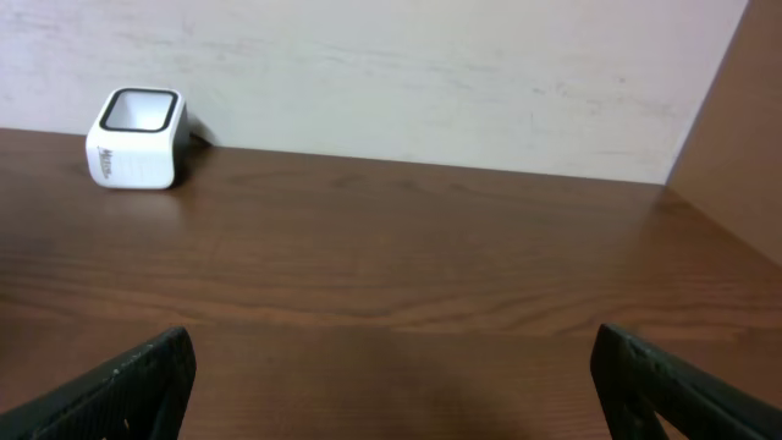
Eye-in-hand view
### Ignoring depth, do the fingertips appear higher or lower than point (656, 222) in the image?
lower

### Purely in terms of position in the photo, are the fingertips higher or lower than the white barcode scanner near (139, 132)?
lower

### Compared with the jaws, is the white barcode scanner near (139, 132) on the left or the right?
left

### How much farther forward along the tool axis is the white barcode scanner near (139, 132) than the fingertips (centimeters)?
35.2

